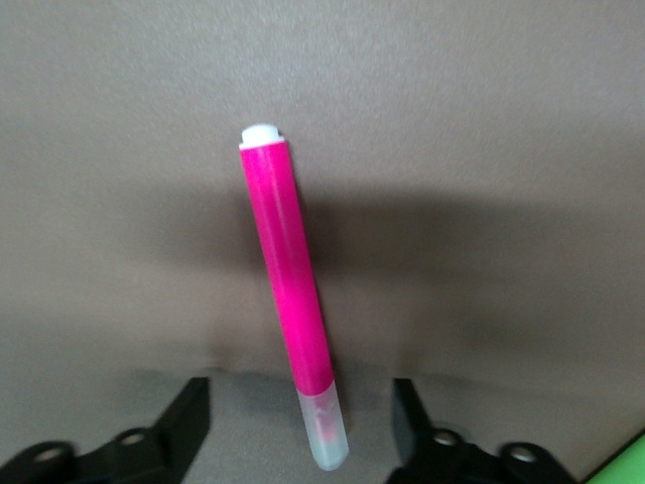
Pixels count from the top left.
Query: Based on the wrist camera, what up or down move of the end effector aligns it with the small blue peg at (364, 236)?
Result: No small blue peg in view.
